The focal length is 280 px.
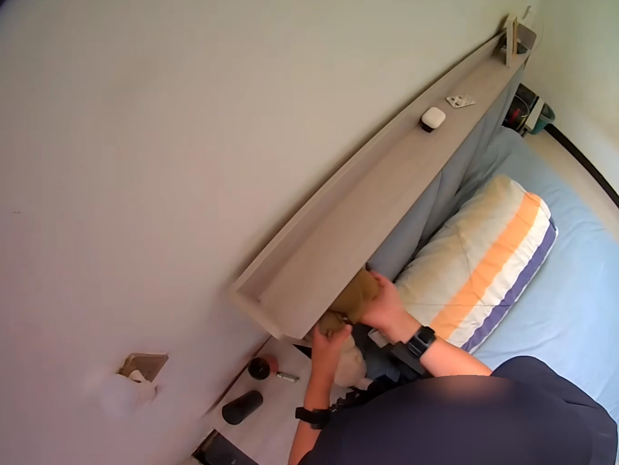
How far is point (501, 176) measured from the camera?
900 millimetres

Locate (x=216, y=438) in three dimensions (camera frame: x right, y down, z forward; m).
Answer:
(-0.535, 1.056, 1.132)

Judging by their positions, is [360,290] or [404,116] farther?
[404,116]

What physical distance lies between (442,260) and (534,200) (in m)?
0.481

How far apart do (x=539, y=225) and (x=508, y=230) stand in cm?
16.2

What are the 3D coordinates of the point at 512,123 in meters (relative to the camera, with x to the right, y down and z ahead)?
(1.095, -0.652, 1.178)

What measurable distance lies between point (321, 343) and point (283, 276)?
0.136 meters

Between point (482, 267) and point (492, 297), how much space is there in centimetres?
10.8

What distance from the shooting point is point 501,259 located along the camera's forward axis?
30.02 inches

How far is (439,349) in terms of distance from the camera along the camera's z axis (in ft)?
1.309

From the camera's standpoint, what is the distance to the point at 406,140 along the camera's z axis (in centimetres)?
57.0

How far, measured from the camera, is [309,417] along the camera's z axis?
0.397m

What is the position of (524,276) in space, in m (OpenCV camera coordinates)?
(0.741, 0.135, 0.757)

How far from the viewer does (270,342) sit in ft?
3.055

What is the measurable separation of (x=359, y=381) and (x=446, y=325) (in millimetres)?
319

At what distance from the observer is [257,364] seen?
2.751 feet

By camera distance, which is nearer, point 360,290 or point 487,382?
point 487,382

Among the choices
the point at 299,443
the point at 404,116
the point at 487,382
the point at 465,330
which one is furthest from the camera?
the point at 465,330

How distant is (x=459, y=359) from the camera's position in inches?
14.79

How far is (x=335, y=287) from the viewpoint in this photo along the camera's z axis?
1.601 feet

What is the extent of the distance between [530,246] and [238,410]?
107.4cm

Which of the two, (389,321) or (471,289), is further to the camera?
(471,289)

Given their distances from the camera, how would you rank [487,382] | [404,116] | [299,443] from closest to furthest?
1. [487,382]
2. [299,443]
3. [404,116]
